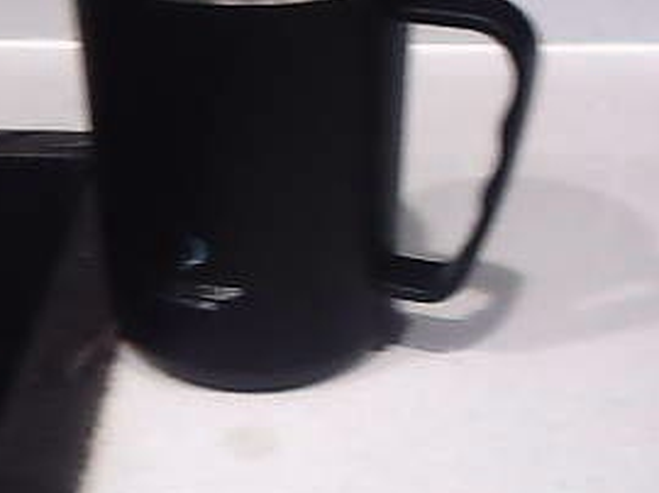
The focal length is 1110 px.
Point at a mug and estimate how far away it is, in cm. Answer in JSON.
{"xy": [250, 15], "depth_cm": 24.0}
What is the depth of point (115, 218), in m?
0.287
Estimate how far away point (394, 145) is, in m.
0.274
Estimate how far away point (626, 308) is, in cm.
33.4
